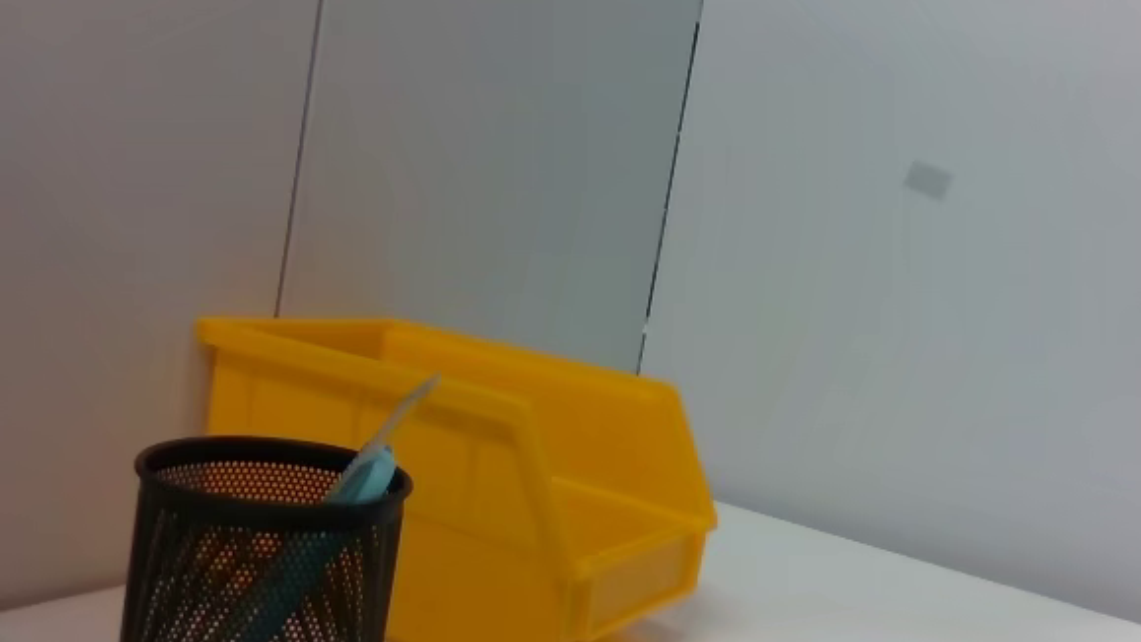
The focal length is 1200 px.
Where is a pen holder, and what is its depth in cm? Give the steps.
Position in the image: (239, 534)
Edges: (128, 600), (382, 627)
Apparent span = √((382 − 128)² + (627 − 600)²) = 255 px
Real span ≈ 7.3 cm
Depth = focal length × real span / apparent span = 1200 × 7.3 / 255 = 34.4 cm
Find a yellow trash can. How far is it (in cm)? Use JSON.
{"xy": [558, 514], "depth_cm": 46.2}
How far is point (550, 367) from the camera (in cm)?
60.5
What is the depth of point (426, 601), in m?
0.50
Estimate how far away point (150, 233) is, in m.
0.52
